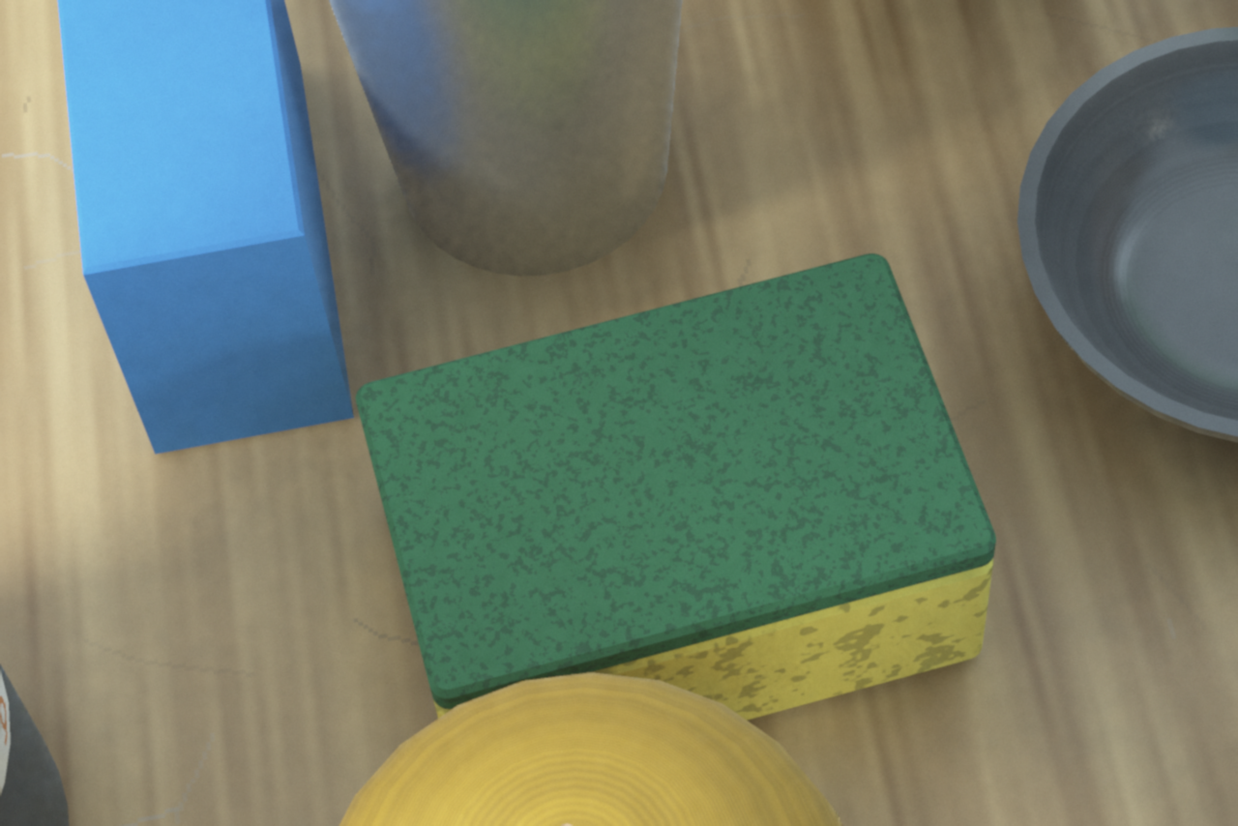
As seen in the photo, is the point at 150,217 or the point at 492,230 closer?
the point at 150,217

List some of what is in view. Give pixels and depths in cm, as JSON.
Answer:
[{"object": "box", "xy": [203, 216], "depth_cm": 43.8}]

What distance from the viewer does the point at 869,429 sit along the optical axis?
0.433 metres

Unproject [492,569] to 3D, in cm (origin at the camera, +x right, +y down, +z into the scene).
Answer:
(-2.0, 2.4, 42.3)

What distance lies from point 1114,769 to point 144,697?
162 millimetres

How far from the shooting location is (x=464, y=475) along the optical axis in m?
0.432

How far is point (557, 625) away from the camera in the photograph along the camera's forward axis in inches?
16.45

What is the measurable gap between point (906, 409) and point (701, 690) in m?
0.055

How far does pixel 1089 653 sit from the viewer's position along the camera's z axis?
0.454m

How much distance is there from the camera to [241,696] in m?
0.459

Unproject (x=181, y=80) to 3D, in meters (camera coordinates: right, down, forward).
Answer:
(-0.073, -0.055, 0.453)

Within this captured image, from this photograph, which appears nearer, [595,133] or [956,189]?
[595,133]

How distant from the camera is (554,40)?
17.03 inches

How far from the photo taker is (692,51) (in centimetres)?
52.4

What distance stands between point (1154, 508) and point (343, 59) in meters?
0.178

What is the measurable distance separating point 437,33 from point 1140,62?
5.31 inches

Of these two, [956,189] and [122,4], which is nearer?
[122,4]

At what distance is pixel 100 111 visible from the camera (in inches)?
17.73
